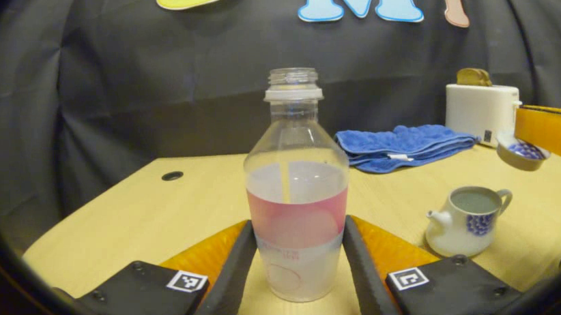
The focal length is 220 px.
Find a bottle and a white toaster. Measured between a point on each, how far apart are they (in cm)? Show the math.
Bottle: at (297, 161), depth ≈ 9.9 cm
White toaster: at (473, 108), depth ≈ 41.5 cm
Gap across the image ≈ 46.1 cm
Depth gap = 41.5 - 9.9 = 31.6 cm
Total distance = √(gap across the image² + depth gap²) = √(46.1² + 31.6²) = 55.9 cm
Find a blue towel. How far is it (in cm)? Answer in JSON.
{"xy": [409, 147], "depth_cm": 41.0}
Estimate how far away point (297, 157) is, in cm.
9.9
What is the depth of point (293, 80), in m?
0.10
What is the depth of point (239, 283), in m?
0.08
